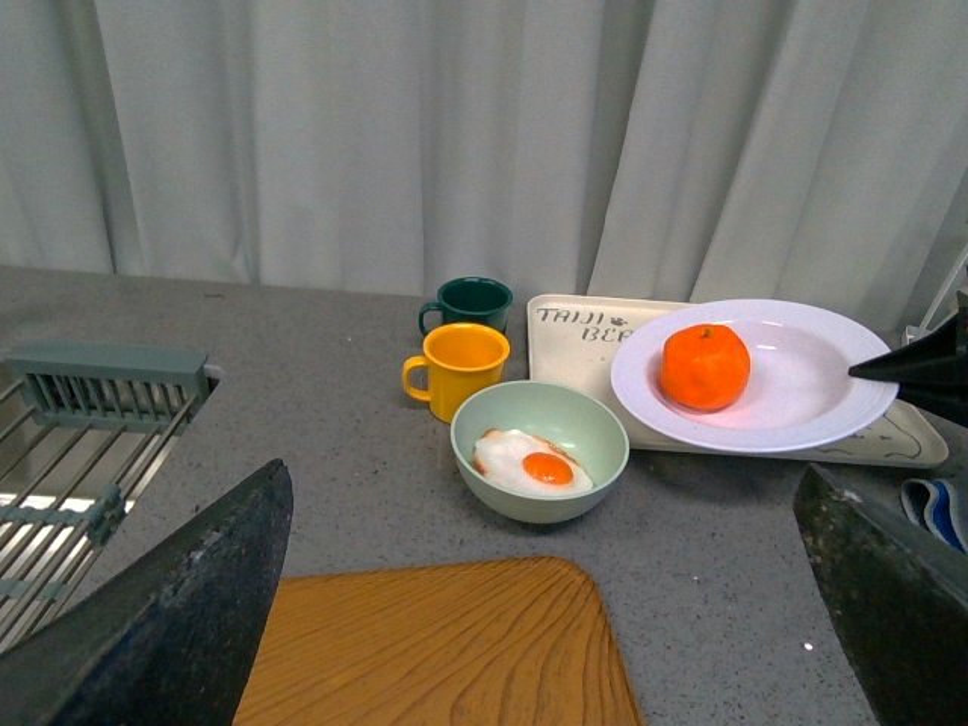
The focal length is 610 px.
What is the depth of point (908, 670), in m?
0.076
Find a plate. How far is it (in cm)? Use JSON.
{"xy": [802, 394], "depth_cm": 46.5}
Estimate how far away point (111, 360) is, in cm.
60.2
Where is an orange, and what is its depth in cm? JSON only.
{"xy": [705, 366], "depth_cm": 46.2}
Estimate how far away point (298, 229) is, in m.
0.718
